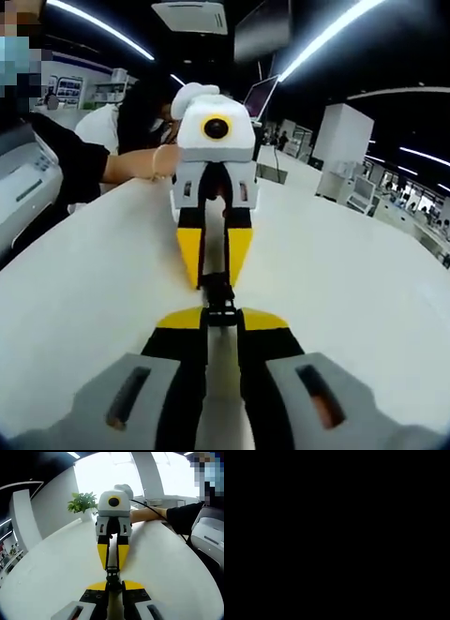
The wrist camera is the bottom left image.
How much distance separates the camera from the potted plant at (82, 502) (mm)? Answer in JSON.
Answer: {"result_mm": 833}
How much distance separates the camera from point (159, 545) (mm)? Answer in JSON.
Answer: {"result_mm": 196}
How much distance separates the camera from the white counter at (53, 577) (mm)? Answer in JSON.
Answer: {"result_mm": 167}
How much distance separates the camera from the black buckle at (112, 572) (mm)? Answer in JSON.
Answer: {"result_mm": 141}
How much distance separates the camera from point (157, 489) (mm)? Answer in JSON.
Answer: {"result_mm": 1854}
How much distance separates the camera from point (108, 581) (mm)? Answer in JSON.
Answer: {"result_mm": 116}
